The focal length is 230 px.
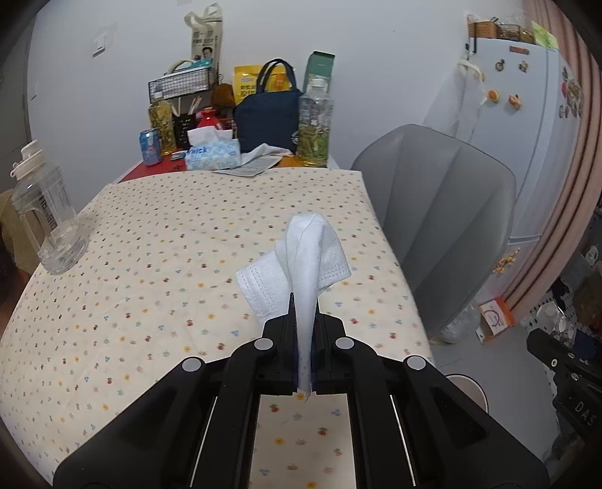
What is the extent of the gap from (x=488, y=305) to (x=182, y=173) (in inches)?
61.28

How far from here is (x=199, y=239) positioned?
32.9 cm

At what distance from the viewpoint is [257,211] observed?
39.8 cm

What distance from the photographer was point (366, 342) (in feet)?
0.721

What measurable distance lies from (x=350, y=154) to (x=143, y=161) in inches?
34.60

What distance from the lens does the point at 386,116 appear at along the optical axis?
2.936 feet

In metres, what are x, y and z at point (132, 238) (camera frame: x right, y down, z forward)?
(-0.289, -0.004, 0.321)

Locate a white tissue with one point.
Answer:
(301, 259)

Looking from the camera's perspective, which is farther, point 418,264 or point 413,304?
point 418,264

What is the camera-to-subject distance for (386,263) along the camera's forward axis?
1.035 ft

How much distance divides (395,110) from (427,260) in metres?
0.734

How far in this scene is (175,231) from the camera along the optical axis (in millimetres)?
341

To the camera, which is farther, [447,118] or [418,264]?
[447,118]

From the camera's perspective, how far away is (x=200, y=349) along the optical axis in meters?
0.200

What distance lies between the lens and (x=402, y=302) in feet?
0.860

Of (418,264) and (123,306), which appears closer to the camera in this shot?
(123,306)

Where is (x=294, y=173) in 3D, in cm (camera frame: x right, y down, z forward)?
(-1.4, -15.7, 52.4)

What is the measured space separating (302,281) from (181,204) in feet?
1.303
